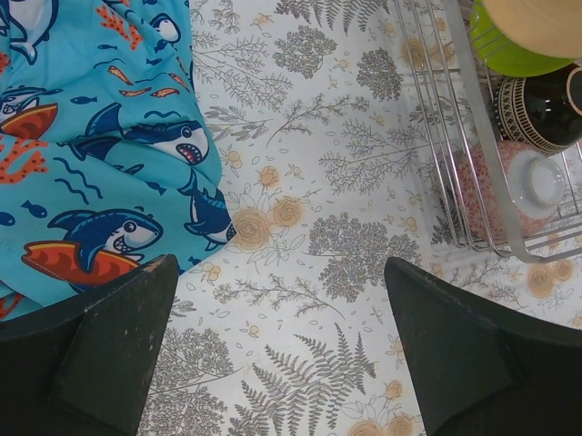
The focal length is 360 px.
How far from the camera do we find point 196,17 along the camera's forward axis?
34.5cm

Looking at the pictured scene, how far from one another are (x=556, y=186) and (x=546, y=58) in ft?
0.438

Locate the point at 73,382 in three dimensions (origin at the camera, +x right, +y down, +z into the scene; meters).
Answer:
(-0.046, 0.036, 0.078)

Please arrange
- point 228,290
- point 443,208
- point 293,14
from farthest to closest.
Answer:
point 443,208 > point 293,14 > point 228,290

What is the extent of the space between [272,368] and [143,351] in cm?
23.8

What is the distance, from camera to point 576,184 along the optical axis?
18.46 inches

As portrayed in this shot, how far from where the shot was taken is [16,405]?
0.063m

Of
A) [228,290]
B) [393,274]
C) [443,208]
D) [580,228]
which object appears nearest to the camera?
[393,274]

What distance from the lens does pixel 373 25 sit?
1.322 feet

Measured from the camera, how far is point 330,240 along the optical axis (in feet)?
1.182

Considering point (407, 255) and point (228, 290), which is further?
point (407, 255)

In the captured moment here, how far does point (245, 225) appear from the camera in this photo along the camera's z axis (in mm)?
337

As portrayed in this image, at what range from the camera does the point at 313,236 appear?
0.355 metres

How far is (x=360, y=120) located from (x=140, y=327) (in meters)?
0.333

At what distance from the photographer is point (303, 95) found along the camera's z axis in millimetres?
369

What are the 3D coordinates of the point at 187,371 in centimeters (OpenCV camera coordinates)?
(-8.4, 13.1, 31.0)

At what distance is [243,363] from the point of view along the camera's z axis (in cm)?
32.3

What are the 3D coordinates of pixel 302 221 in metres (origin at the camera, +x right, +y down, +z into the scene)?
(0.018, 0.000, 0.354)

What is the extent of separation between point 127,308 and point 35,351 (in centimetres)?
3.8

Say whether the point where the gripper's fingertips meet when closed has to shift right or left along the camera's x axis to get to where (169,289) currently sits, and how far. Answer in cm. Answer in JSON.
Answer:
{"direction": "left", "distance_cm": 4.4}

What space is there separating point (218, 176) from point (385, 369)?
0.832 ft

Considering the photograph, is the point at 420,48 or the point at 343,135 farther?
the point at 420,48

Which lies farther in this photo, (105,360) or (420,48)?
(420,48)

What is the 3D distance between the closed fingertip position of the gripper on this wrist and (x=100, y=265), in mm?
173

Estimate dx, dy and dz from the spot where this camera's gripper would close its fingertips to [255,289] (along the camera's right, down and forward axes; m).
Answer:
(-0.025, 0.046, 0.184)

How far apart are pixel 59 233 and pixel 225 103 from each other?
0.613ft

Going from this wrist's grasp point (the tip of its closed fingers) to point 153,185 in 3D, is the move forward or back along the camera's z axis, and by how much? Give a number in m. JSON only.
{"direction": "forward", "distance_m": 0.112}
